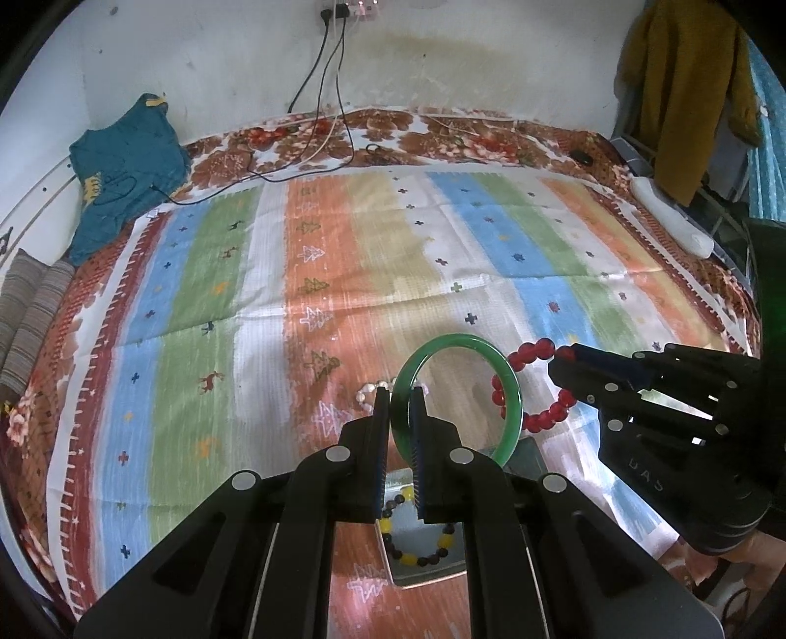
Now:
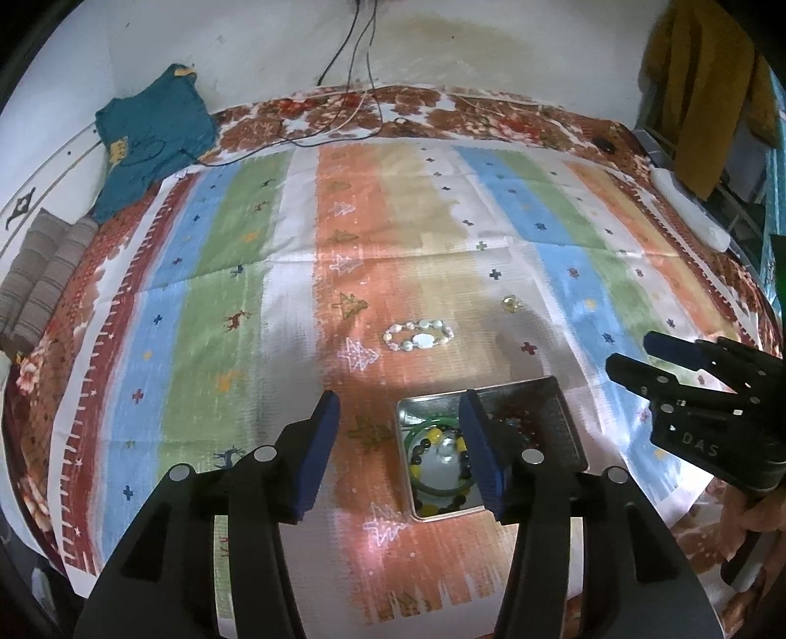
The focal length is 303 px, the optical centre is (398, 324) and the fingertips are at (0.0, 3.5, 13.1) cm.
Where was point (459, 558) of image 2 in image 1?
[443, 609]
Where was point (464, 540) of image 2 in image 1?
[447, 593]
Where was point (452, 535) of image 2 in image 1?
[435, 589]
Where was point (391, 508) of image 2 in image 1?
[374, 566]
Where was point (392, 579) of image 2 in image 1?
[379, 631]
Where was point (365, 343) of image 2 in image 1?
[338, 405]
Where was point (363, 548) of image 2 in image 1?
[349, 606]
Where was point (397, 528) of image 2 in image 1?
[381, 585]
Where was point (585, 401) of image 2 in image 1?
[567, 447]
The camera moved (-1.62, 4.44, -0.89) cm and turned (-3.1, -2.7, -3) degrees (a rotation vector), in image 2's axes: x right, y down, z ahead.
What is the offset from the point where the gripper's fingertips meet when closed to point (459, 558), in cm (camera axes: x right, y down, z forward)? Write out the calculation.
Same point in image 1: (443, 609)
Lens distortion: too large to triangulate
Depth by eye ≈ 18.8 cm
Right of the camera ≈ 5.0 cm
Down from the camera ≈ 19.0 cm
From the fingertips = (right, down, depth) - fingertips = (5.0, 19.0, 18.8) - (0.0, 3.5, 13.1) = (5.0, 15.5, 5.7) cm
Between the fingers? no
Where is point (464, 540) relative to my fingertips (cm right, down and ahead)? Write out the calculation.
Same point in image 1: (447, 593)
Lens distortion: too large to triangulate
Depth by eye ≈ 19.8 cm
Right of the camera ≈ 5.4 cm
Down from the camera ≈ 17.8 cm
From the fingertips = (right, down, depth) - fingertips = (5.4, 17.8, 19.8) - (0.0, 3.5, 13.1) = (5.4, 14.3, 6.7) cm
Between the fingers? no
